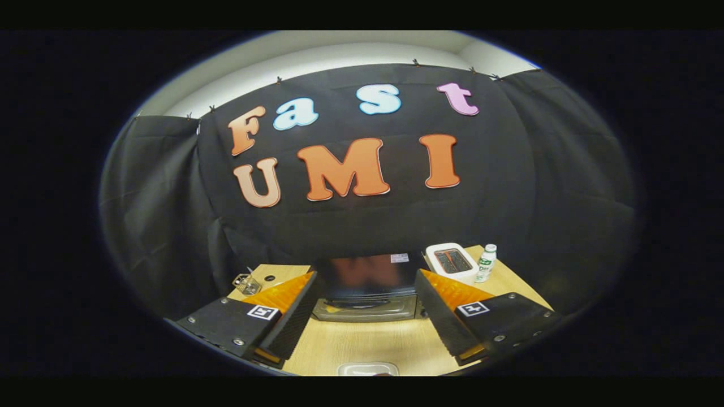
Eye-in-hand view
the point at 317,322 z-depth (mm)	494
depth at the point at 294,312 (mm)	89
the point at 442,280 z distance from camera (mm)	113
the point at 245,334 z-depth (mm)	50
